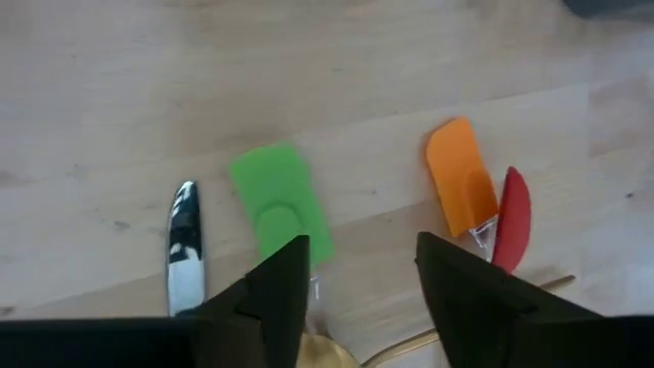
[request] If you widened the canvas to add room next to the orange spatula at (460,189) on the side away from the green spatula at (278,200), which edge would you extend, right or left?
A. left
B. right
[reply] B
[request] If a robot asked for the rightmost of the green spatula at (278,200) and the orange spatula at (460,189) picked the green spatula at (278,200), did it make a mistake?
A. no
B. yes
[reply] B
